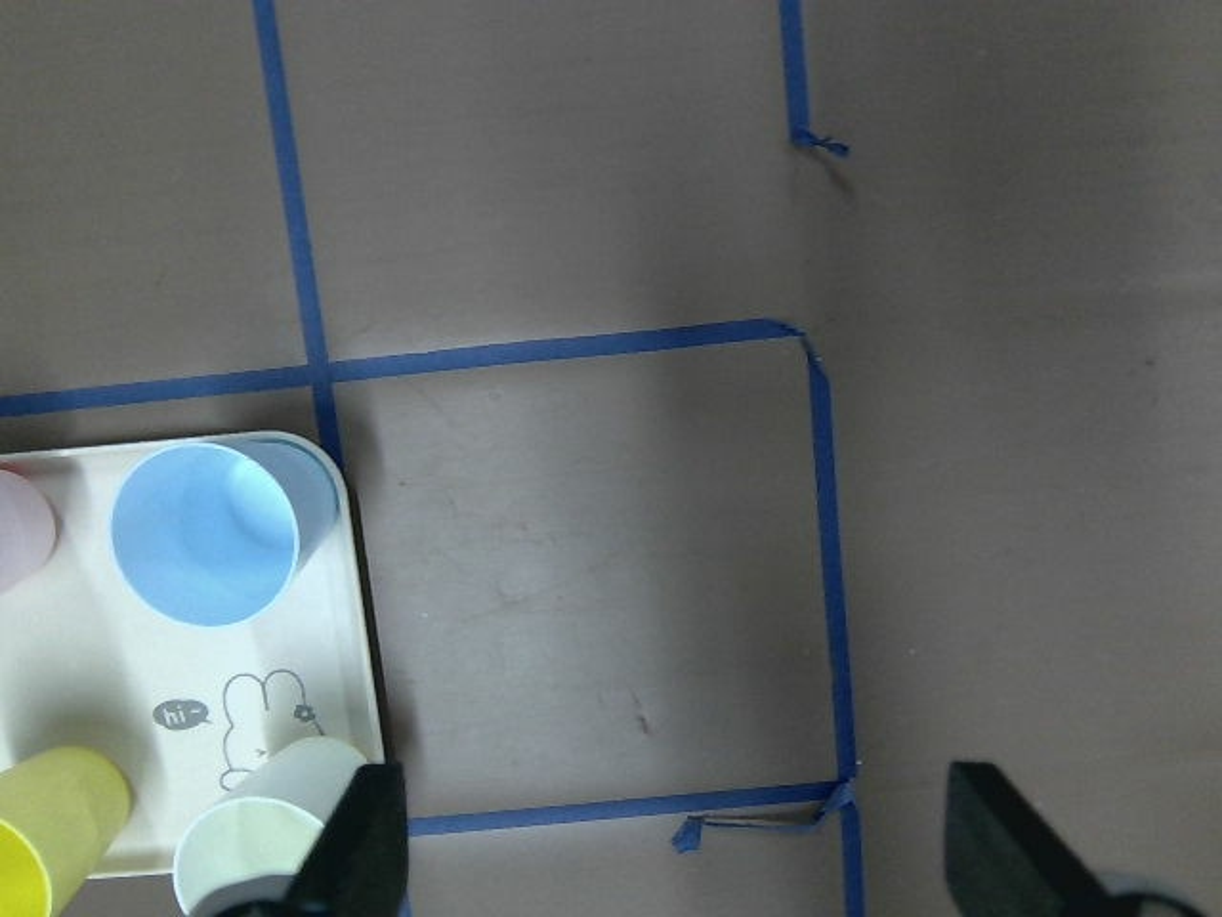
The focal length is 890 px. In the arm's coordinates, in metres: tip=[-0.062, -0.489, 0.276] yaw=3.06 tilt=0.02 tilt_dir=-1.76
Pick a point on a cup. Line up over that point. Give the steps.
Cup: at (214, 520)
Where the gripper would land: (644, 526)
Offset right in the image: about -0.204 m
Offset up in the image: about 0.009 m
Image right, in the arm's axes = (cos(yaw), sin(yaw)) = (cos(3.06), sin(3.06)) = (-0.997, 0.082)
Image up, in the arm's axes = (-sin(yaw), cos(yaw)) = (-0.082, -0.997)
Move = offset right * image right + offset up * image up = -0.204 * (-0.997, 0.082) + 0.009 * (-0.082, -0.997) = (0.203, -0.026) m
Goal = tip + move = (-0.062, -0.489) + (0.203, -0.026) = (0.141, -0.515) m
Length of the move = sqrt(0.203^2 + (-0.026)^2) = 0.205 m
Already lined up (within 0.02 m)? 0.205 >= 0.02, so no
